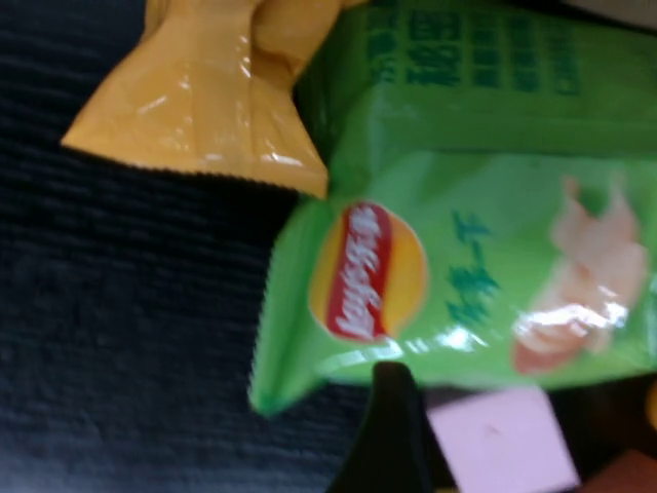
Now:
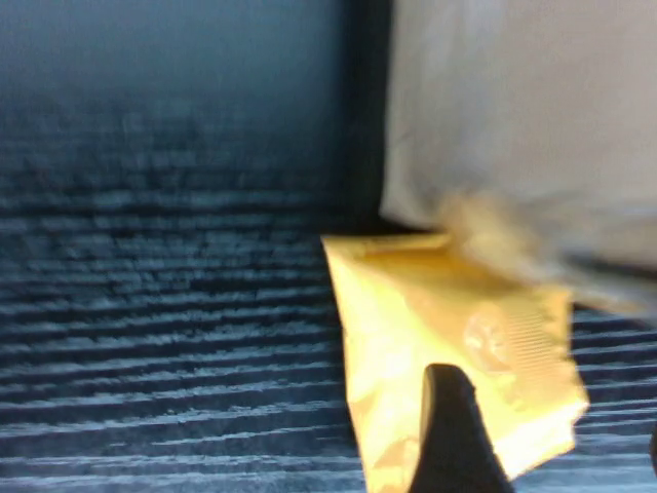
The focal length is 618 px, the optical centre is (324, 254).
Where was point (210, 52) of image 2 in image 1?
out of view
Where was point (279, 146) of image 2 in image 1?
out of view
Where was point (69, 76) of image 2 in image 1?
out of view
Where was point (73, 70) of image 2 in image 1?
out of view
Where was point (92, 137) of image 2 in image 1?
out of view
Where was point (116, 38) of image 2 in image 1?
out of view
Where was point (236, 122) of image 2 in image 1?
out of view
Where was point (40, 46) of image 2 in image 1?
out of view
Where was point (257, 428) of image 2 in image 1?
on the gripper
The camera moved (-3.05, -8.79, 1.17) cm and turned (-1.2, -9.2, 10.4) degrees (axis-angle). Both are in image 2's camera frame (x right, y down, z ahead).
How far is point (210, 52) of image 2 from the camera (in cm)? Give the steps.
In image 1: out of view, so can't triangulate
Estimated depth: about 17.2 cm
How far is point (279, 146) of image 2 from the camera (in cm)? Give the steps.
In image 1: out of view, so can't triangulate
Estimated depth: about 17.6 cm
